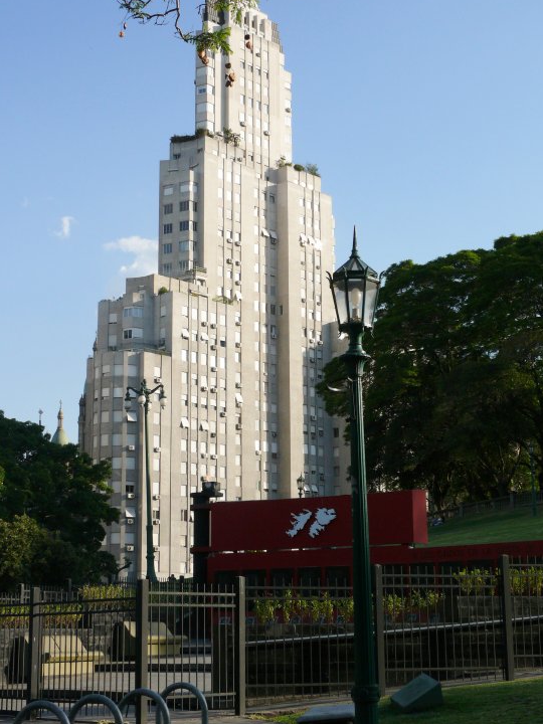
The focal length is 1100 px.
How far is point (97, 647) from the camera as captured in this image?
83.4 feet

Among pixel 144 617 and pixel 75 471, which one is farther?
pixel 75 471

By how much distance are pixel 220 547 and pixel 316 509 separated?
3.93 meters

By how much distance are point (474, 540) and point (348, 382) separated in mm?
40611

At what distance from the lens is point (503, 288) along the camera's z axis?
59517 millimetres

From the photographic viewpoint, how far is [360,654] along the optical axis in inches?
435

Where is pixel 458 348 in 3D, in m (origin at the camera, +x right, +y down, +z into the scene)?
(11.00, -0.80, 64.96)

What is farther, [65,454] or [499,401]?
[65,454]

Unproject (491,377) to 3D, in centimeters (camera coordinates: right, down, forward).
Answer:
(1163, 83, 5835)

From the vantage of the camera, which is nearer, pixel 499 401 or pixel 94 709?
pixel 94 709

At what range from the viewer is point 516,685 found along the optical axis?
16.1 meters

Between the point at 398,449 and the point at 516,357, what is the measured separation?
10.3m

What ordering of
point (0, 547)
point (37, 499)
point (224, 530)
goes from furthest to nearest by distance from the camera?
point (37, 499)
point (0, 547)
point (224, 530)

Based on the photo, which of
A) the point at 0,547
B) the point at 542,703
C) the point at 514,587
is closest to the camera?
the point at 542,703

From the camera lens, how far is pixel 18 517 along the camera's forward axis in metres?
60.3

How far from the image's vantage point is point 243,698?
16100 mm

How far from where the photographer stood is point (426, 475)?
6831cm

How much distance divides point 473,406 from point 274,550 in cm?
2248

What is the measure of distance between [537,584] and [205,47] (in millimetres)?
12139

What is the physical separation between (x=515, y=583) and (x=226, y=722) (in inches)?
394

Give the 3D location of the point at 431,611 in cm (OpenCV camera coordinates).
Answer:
(319, 497, 2192)

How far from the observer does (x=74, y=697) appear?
17.3m

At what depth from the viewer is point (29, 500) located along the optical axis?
6794 centimetres
